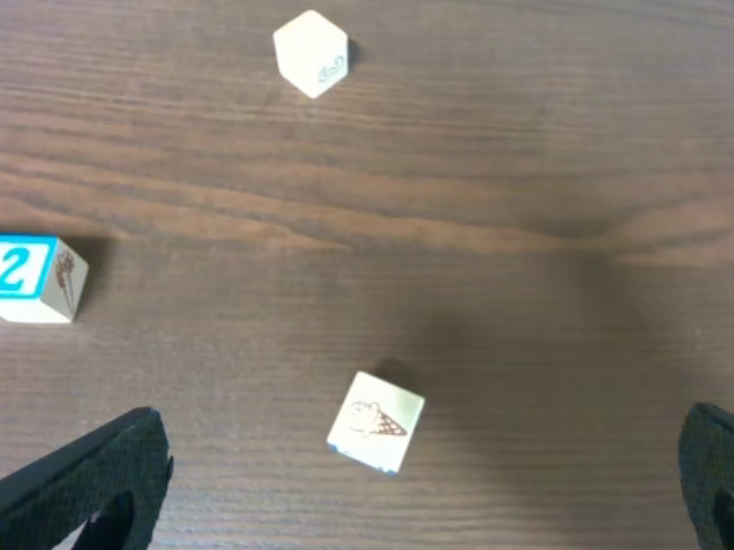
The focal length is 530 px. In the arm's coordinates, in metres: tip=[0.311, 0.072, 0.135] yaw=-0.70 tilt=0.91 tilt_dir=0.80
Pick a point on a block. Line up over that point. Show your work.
Block: at (379, 414)
Going straight down, the gripper lands at: (388, 495)
Error right in the picture ≈ -0.005 m
Error up in the picture ≈ 0.027 m
Picture right, in the arm's axes = (cos(yaw), sin(yaw)) = (cos(-0.70), sin(-0.70)) = (0.765, -0.644)
Picture up, in the arm's axes = (-sin(yaw), cos(yaw)) = (0.644, 0.765)
Move = error right × picture right + error up × picture up = -0.005 × (0.765, -0.644) + 0.027 × (0.644, 0.765) = (0.014, 0.024) m
Goal = tip + move = (0.311, 0.072) + (0.014, 0.024) = (0.325, 0.096) m
Length of the move = √(0.014² + 0.024²) = 0.028 m
Lined up before the move (within 0.02 m)? 0.028 ≥ 0.02, so no
